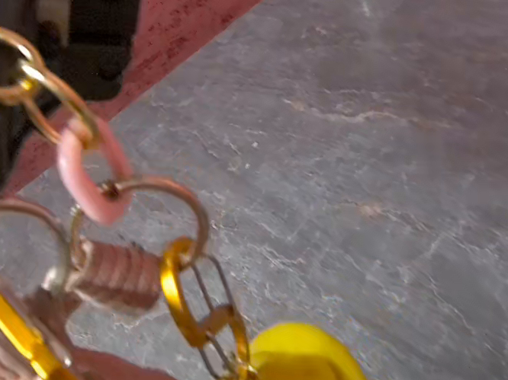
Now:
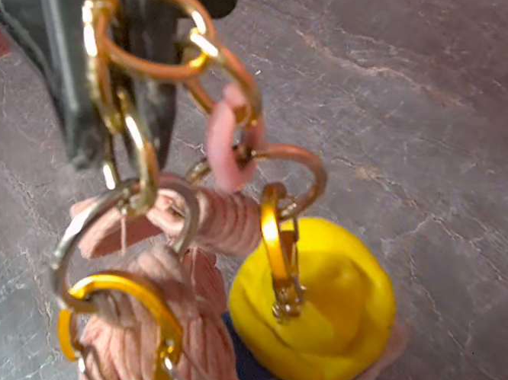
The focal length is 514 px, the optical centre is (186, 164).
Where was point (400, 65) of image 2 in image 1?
[384, 106]
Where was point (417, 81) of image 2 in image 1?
[403, 116]
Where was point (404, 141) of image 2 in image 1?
[402, 172]
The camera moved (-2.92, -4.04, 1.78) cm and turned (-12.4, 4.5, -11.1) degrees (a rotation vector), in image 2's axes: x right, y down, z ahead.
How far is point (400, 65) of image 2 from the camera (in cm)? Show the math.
Same point in image 1: (384, 106)
Lens distortion: small, but non-square pixels can throw off triangulation
Estimated depth ≈ 48.9 cm
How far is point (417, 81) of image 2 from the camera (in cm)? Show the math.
Same point in image 1: (403, 116)
Lens distortion: small, but non-square pixels can throw off triangulation
Estimated depth ≈ 47.3 cm
